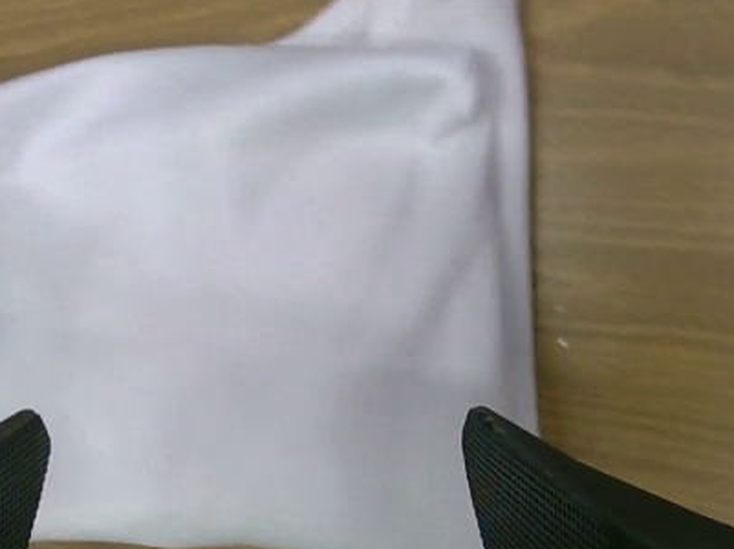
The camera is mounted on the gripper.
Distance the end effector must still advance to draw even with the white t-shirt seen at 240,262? 10.9 centimetres
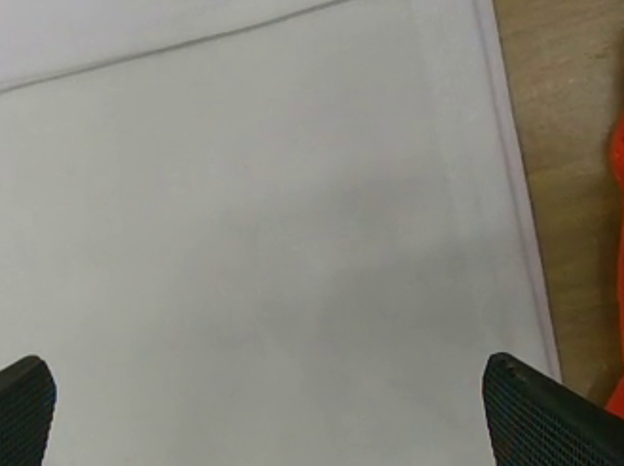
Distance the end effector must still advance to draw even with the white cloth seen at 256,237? 9.3 centimetres
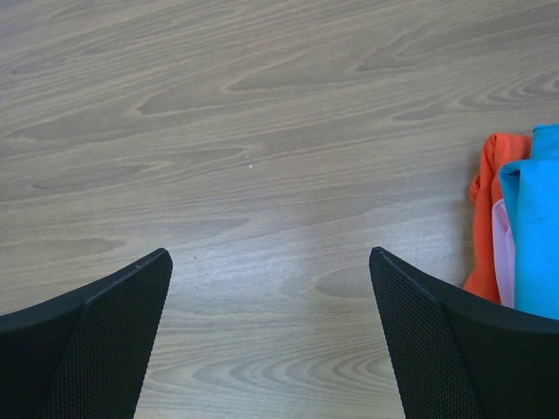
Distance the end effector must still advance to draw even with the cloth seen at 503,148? 11.1 centimetres
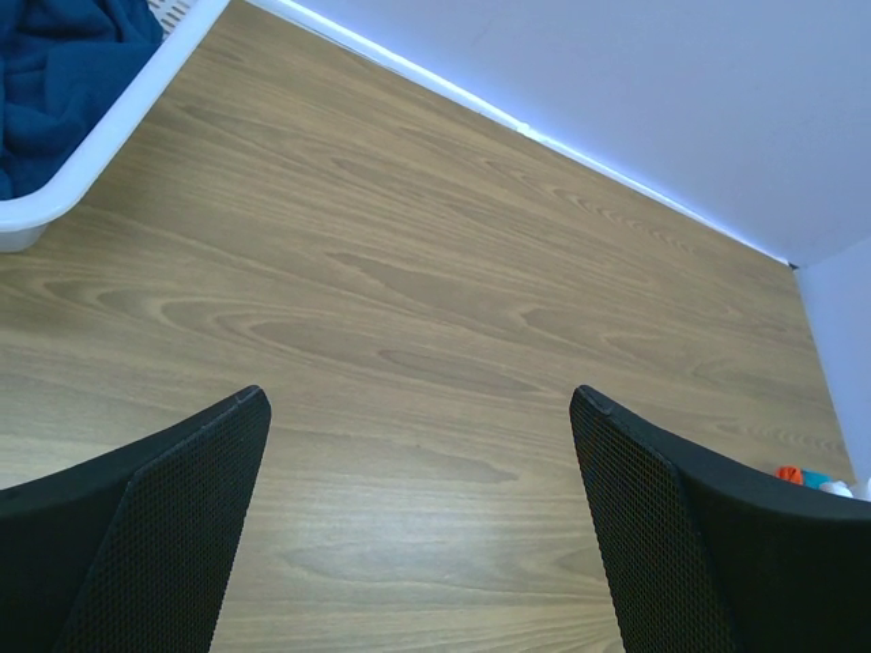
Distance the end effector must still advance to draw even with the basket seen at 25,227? 9.9 centimetres
